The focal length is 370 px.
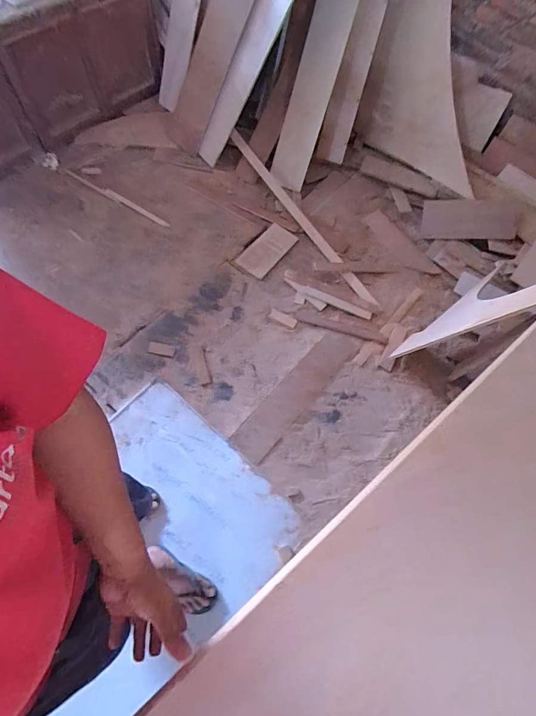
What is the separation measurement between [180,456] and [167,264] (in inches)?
31.85

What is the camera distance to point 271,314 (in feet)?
5.204

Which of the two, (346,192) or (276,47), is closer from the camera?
(276,47)

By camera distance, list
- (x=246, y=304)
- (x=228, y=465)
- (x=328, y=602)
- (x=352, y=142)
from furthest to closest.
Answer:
(x=352, y=142) > (x=246, y=304) > (x=228, y=465) > (x=328, y=602)

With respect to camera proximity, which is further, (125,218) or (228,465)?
(125,218)

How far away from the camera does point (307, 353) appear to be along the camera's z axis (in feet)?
5.024

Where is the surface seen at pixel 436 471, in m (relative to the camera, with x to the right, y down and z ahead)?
(0.273, 0.179, 0.610)

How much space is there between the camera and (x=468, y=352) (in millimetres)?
1592

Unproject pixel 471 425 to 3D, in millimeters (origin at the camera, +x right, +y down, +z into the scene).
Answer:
(349, 111, 635)

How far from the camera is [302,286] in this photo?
1602 mm

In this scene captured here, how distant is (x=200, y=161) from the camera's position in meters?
1.811

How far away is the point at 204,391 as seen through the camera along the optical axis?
1457 millimetres

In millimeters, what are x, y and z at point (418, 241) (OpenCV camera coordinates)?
(742, -575, 1762)

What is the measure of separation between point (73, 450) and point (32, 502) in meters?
0.159

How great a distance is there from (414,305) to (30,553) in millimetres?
1642

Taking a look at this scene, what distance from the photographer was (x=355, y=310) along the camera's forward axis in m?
1.593

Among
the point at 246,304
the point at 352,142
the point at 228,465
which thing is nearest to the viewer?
the point at 228,465

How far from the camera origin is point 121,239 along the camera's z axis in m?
1.613

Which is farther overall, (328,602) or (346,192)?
(346,192)

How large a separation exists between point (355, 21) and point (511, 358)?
1678 mm

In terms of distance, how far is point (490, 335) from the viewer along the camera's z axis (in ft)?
5.240

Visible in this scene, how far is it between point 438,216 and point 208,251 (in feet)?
3.687

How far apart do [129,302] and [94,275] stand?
0.203 metres
